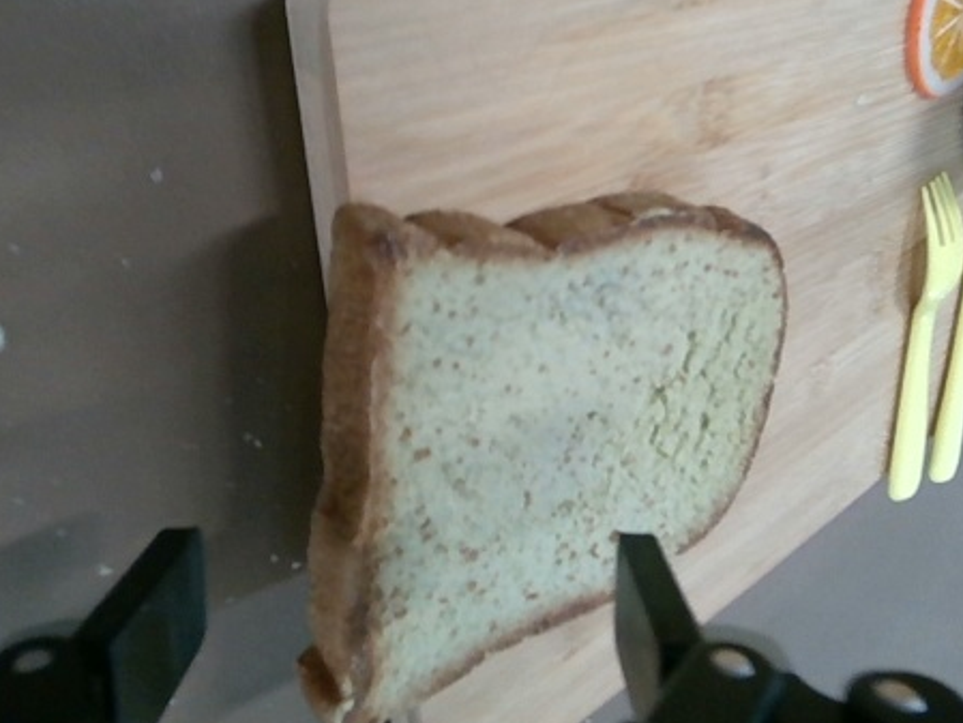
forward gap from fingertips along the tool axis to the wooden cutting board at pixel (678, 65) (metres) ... 0.052
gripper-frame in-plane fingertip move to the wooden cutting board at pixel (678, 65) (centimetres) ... right 6.3, up 10.3
